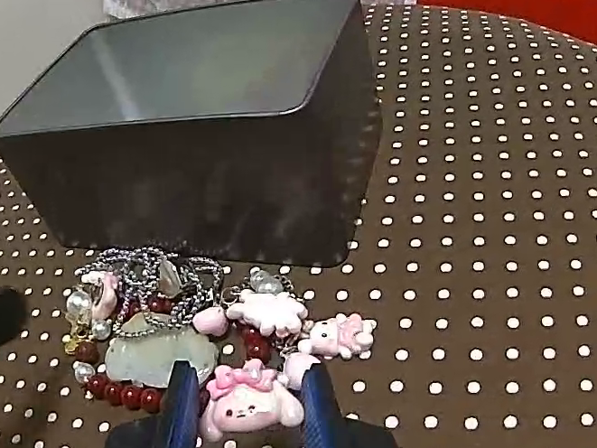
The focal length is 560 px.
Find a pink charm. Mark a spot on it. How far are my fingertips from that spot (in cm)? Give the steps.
Where the fingertips would meet: at (248, 396), depth ~ 12.9 cm
Pink charm: at (250, 396), depth ~ 12.1 cm
Forward = object depth - fingertip depth = 12.1 - 12.9 = -0.8 cm
Right of the fingertips ~ 0.0 cm
Down from the fingertips ~ -0.2 cm
Distance = sqrt(forward**2 + right**2 + down**2) = sqrt((-0.8)**2 + 0.0**2 + (-0.2)**2) = 0.8 cm
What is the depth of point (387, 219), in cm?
21.4
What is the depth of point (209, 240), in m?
0.220
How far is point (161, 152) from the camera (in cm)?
19.0
